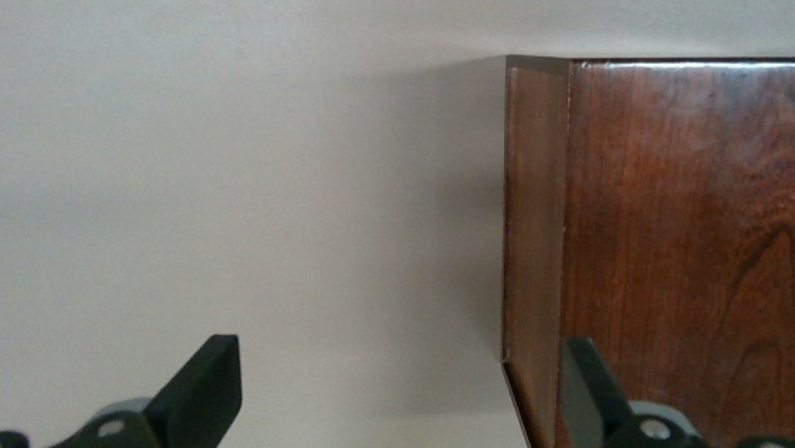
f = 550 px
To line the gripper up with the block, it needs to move 18.9 centimeters right.
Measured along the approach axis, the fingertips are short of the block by 21.6 centimeters.
